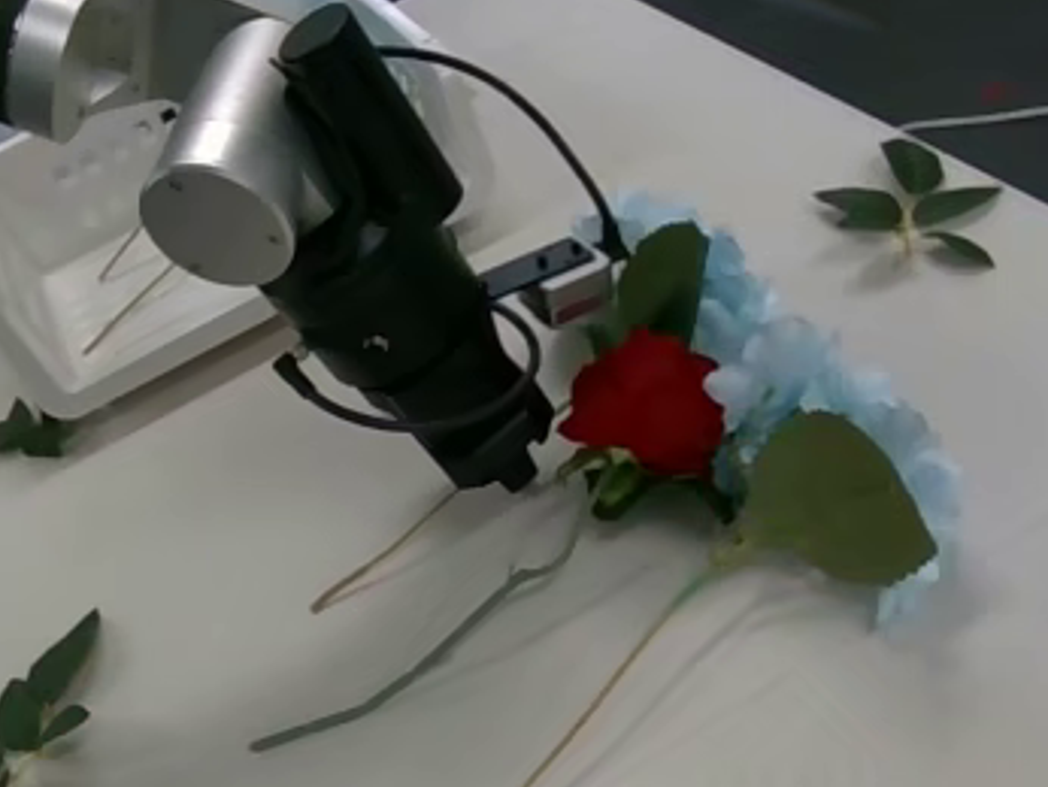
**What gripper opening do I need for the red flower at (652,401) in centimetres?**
The width of the red flower at (652,401) is 7.9 centimetres.

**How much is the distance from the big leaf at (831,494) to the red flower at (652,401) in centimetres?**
distance from the big leaf at (831,494) to the red flower at (652,401) is roughly 11.2 centimetres

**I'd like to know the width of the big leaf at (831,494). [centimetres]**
The big leaf at (831,494) is roughly 8.6 centimetres across.

